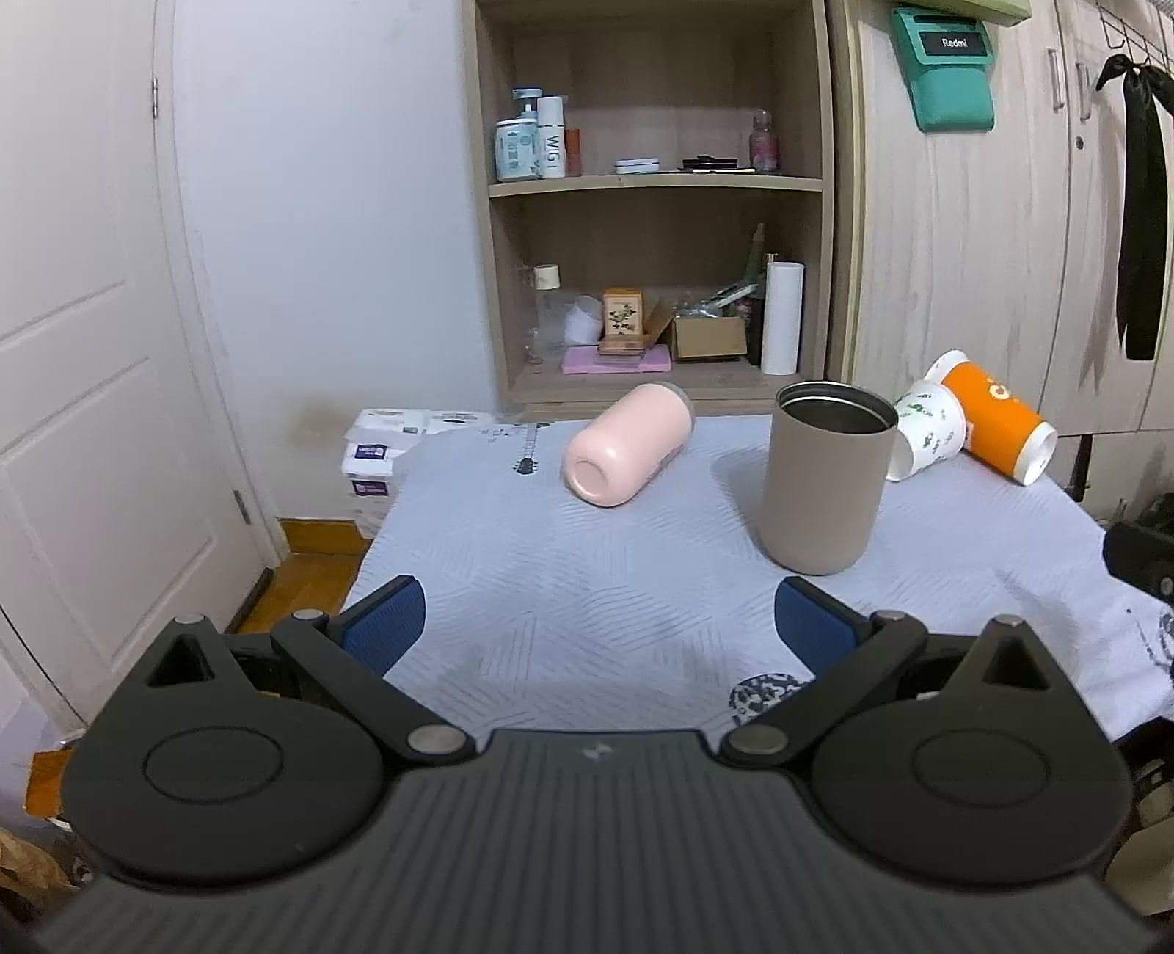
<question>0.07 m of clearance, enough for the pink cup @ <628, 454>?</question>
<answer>Yes.</answer>
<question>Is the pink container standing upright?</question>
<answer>No, it's on its side.</answer>
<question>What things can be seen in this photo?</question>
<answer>There is a cloth-covered table with several cups and a pink container, plus a shelf of small items, a door, cabinets and a black gripper.</answer>
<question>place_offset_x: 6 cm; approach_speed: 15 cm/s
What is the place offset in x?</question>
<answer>6 cm</answer>
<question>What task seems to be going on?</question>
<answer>Picking up or arranging cups</answer>
